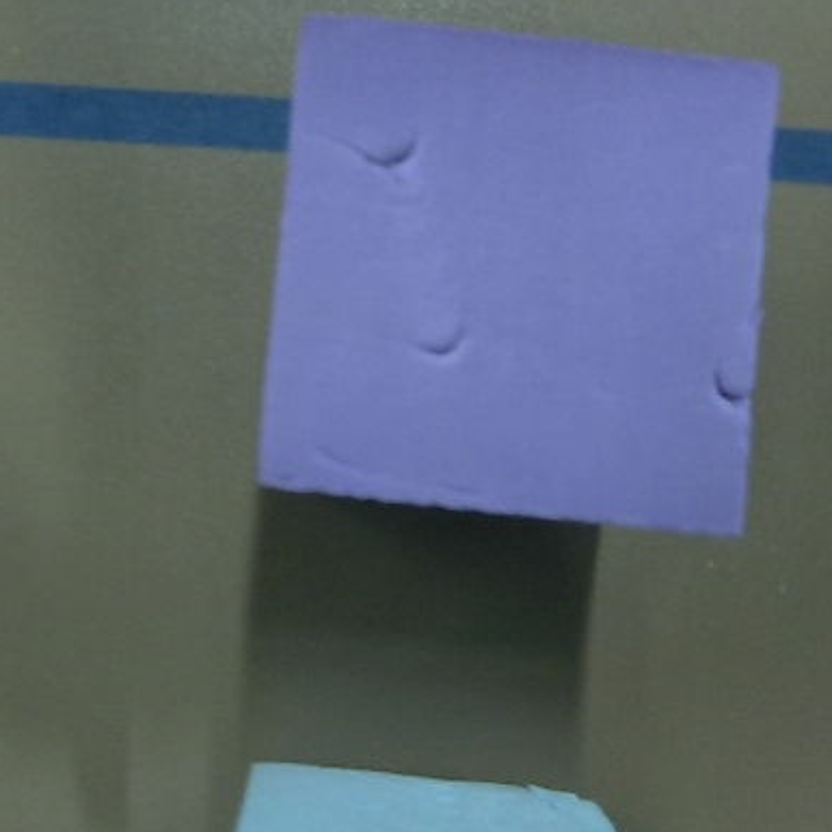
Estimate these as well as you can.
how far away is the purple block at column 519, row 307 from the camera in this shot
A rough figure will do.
about 13 cm
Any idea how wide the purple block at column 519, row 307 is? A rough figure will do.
about 6 cm
